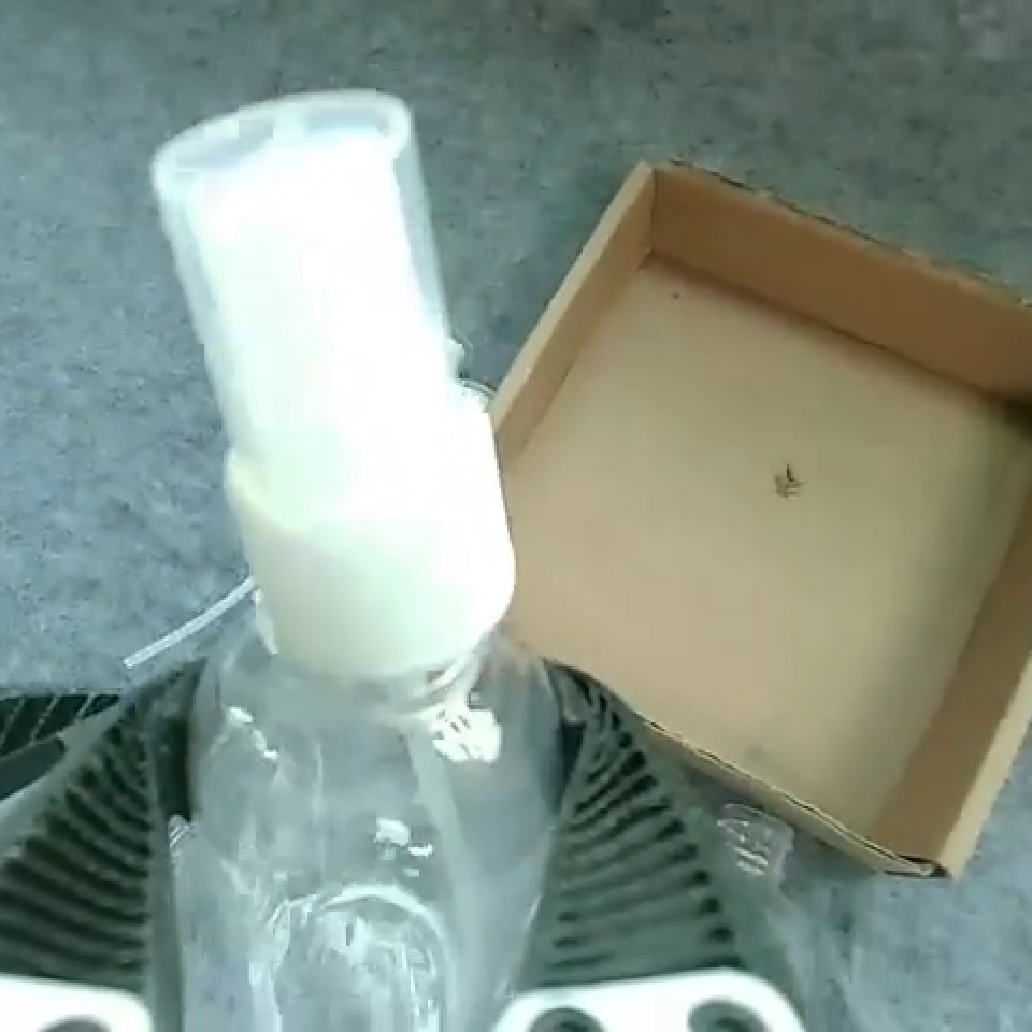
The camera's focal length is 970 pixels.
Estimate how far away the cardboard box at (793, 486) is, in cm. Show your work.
True size: about 15.3 cm
Opposite edges: (685, 751), (891, 249)
Size in pixels = sqrt((891 - 685)^2 + (751 - 249)^2) = 543 px
Distance = focal length * true size / size in pixels = 970 * 15.3 / 543 = 27.3 cm
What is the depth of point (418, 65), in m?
0.364
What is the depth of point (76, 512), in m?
0.317
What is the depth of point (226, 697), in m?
0.108
